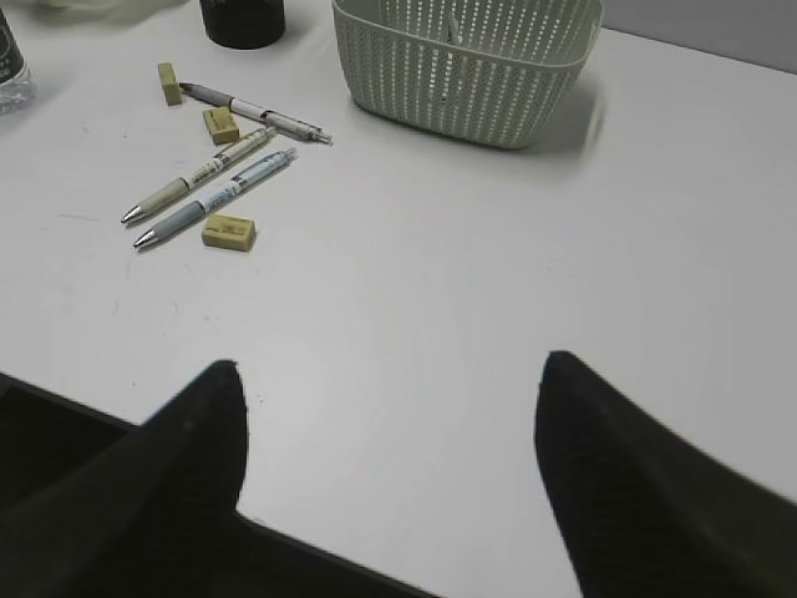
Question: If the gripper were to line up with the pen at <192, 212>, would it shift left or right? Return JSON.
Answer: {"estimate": "left"}

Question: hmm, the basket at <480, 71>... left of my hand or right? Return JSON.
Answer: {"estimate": "right"}

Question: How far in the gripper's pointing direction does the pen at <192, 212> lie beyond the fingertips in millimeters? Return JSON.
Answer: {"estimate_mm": 323}

